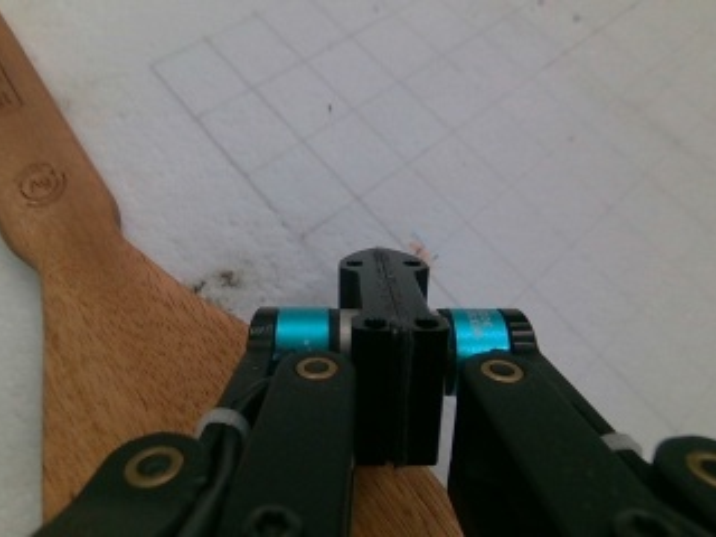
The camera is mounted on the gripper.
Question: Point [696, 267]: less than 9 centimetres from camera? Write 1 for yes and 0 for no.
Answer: 0

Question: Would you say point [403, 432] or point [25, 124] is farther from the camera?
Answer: Point [25, 124].

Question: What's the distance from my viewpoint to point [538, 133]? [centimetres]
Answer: About 15 centimetres.

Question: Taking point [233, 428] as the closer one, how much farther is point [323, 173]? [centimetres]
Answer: About 7 centimetres.

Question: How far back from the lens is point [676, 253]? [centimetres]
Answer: About 14 centimetres.

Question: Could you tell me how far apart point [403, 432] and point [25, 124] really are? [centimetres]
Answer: About 12 centimetres.

